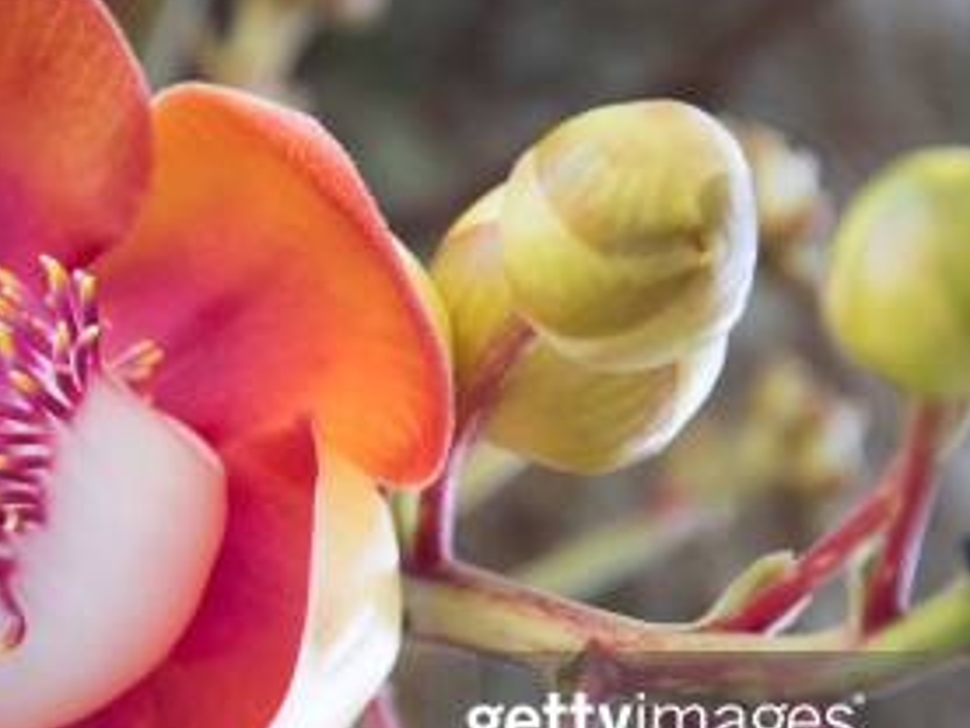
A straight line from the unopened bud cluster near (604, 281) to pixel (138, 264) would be 5.7 cm long.
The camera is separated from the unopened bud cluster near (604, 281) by 27.1 cm.
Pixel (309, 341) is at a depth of 30.2 cm.
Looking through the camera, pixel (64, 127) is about 30.8 cm away.
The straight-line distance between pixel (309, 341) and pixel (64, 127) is 3.0 cm.
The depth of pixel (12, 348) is 30.9 cm.
